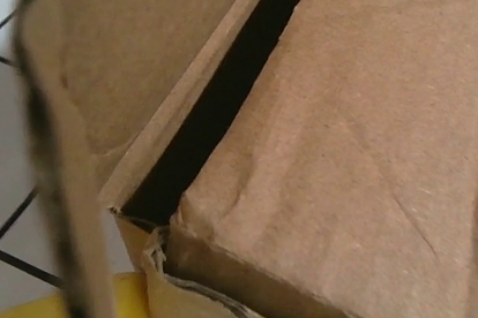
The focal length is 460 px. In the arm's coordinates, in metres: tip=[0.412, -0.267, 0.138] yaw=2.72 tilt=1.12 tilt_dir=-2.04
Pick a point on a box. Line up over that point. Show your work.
Box: at (321, 220)
Spot straight below the gripper: (291, 297)
Gap right in the picture ≈ 0.001 m
Gap up in the picture ≈ 0.002 m
Picture right, in the arm's axes = (cos(yaw), sin(yaw)) = (cos(2.72), sin(2.72)) = (-0.912, 0.409)
Picture up, in the arm's axes = (-sin(yaw), cos(yaw)) = (-0.409, -0.912)
Move = gap right × picture right + gap up × picture up = 0.001 × (-0.912, 0.409) + 0.002 × (-0.409, -0.912) = (-0.002, -0.001) m
New position = tip + move = (0.412, -0.267) + (-0.002, -0.001) = (0.410, -0.268) m
Length of the move = √((-0.002)² + (-0.001)²) = 0.002 m
Lined up before the move (within 0.02 m)? 0.002 < 0.02, so yes
